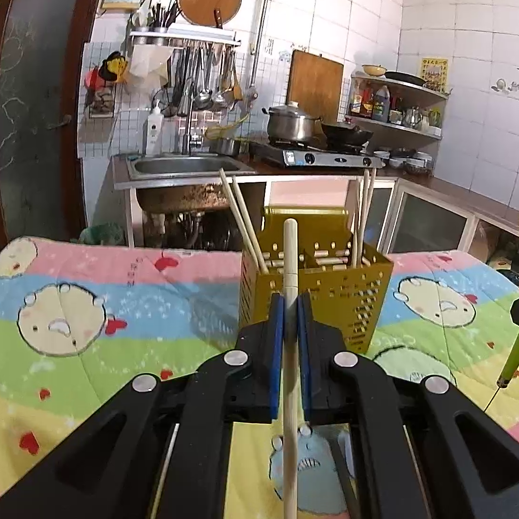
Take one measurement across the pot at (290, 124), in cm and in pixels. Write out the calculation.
Real size ≈ 25.7 cm
Edge pixels: (267, 128), (317, 116)
Size in the image = sqrt((317 - 267)^2 + (128 - 116)^2) = 51 px
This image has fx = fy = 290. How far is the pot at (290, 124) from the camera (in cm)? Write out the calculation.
Depth = focal length * real size / size in the image = 290 * 25.7 / 51 = 146.1 cm
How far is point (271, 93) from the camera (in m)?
1.64
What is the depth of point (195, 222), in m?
1.47
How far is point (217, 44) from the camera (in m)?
1.31
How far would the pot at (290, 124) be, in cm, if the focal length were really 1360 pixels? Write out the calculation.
Depth = focal length * real size / size in the image = 1360 * 25.7 / 51 = 685.3 cm
